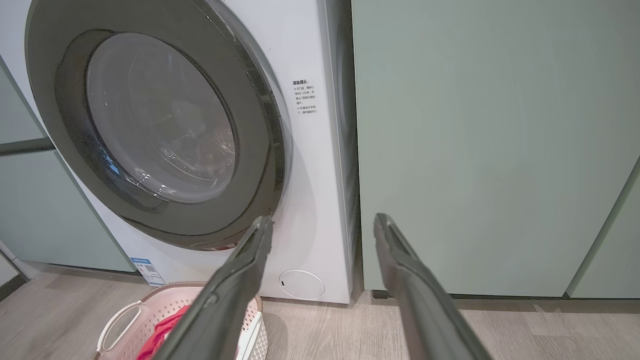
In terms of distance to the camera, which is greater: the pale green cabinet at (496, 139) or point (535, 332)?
point (535, 332)
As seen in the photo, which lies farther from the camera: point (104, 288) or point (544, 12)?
point (104, 288)
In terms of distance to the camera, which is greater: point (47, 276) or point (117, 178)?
point (47, 276)
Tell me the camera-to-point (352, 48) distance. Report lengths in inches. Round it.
14in
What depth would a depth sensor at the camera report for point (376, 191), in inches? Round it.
17in
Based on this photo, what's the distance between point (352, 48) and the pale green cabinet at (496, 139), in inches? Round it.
10in
